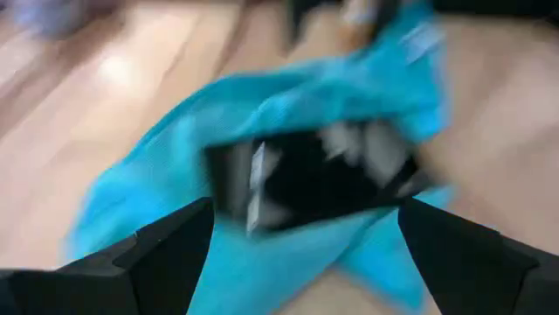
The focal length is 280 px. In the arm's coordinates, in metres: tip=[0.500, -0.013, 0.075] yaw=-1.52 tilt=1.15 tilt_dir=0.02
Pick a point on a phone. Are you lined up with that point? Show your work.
Phone: at (314, 179)
Where the gripper would land if lowered vertically: (292, 278)
Gap right in the picture ≈ 0.015 m
Gap up in the picture ≈ 0.065 m
Picture right, in the arm's axes = (cos(yaw), sin(yaw)) = (cos(-1.52), sin(-1.52)) = (0.051, -0.999)
Picture up, in the arm's axes = (-sin(yaw), cos(yaw)) = (0.999, 0.051)
Move = gap right × picture right + gap up × picture up = 0.015 × (0.051, -0.999) + 0.065 × (0.999, 0.051) = (0.066, -0.012) m
New position = tip + move = (0.500, -0.013) + (0.066, -0.012) = (0.566, -0.025) m
Length of the move = √(0.066² + (-0.012)²) = 0.067 m
Lined up (within 0.02 m)? 0.067 ≥ 0.02, so no
